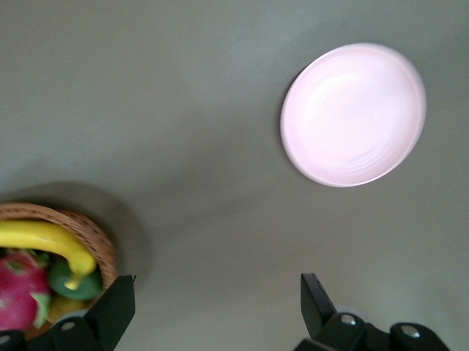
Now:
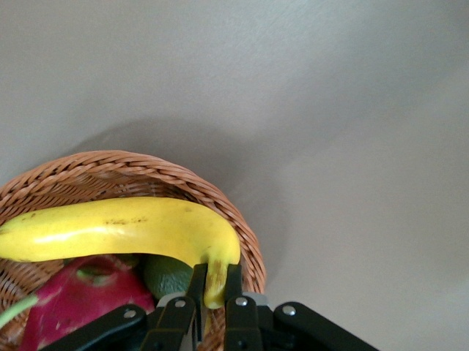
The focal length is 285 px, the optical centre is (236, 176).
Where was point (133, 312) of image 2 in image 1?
on the gripper
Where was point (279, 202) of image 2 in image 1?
[151, 243]
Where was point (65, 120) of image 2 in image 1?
[33, 166]
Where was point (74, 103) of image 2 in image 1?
[41, 159]
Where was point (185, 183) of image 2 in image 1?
[76, 231]
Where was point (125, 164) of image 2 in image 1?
[48, 216]
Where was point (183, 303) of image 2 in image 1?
on the gripper
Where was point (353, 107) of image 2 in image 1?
[203, 202]
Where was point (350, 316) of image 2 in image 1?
[187, 322]
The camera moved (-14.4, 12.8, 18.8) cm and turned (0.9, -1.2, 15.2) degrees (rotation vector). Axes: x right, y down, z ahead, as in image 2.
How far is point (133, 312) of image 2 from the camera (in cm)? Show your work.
In image 1: it moves with the camera, so can't triangulate
Estimated depth ≈ 10.9 cm
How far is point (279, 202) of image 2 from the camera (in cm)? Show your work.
In image 1: (151, 243)
Lens distortion: small
Corrected for the turn = (151, 243) rotated by (-0.9, 1.2, -15.2) degrees = (178, 266)
Shift in x = 178 − 279 = -101 px
Pixels from centre = 178 − 236 = -58 px
Depth = (focal length × move right − pixels from centre × move ahead) ÷ shift = (285 × (-14.4) − (-58) × 18.8) ÷ (-101) = (-4104 − (-1090.4)) ÷ (-101) = -3013.6 ÷ (-101) = 29.8 cm
